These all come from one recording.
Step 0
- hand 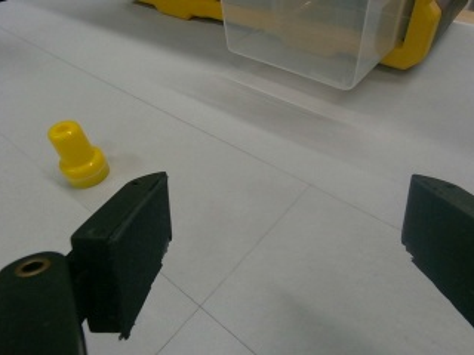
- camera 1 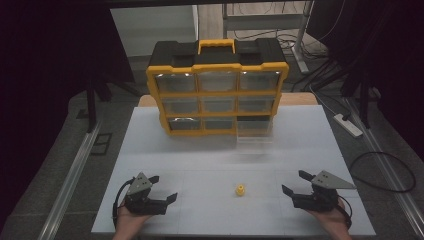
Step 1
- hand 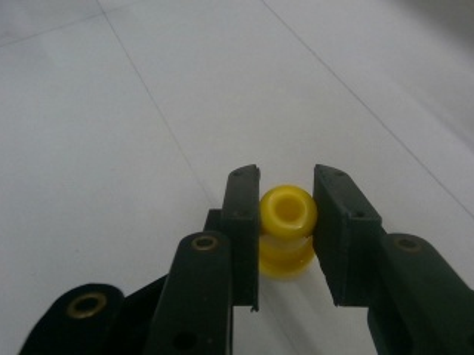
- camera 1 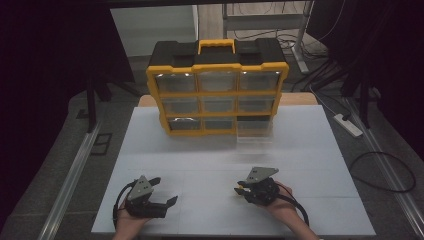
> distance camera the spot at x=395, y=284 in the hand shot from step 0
0.145 m.
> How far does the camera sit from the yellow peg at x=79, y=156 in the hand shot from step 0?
0.194 m.
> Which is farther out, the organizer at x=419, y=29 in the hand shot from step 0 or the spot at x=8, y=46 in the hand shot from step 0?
The spot at x=8, y=46 in the hand shot from step 0.
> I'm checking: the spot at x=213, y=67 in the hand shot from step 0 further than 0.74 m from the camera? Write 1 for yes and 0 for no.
0
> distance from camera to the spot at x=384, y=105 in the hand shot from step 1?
0.162 m.
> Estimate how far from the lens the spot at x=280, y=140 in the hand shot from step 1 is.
0.156 m.
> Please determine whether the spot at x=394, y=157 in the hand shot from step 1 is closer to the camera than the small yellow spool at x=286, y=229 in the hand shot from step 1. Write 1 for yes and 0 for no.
0
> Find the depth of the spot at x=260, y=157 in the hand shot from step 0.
0.213 m.
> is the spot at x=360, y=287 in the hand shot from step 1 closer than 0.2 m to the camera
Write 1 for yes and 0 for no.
1
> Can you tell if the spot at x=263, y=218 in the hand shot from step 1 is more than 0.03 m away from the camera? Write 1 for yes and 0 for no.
1
